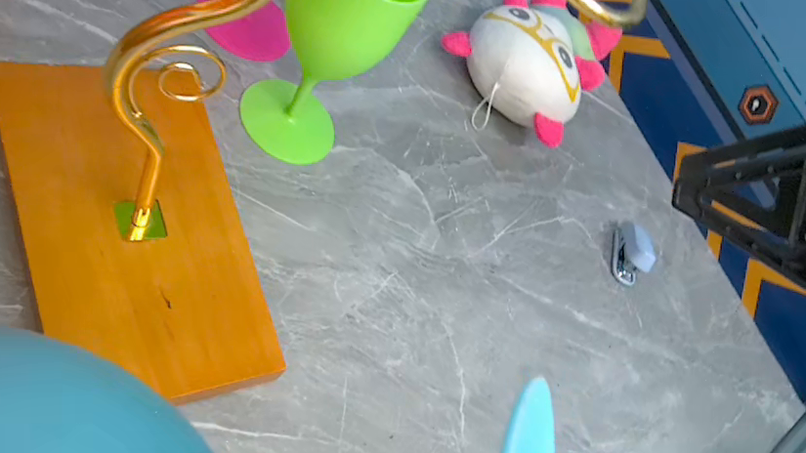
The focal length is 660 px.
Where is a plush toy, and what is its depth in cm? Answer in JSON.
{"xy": [529, 49], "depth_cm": 60.9}
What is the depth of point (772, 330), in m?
0.83
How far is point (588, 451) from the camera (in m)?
0.54
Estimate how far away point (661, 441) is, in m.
0.60
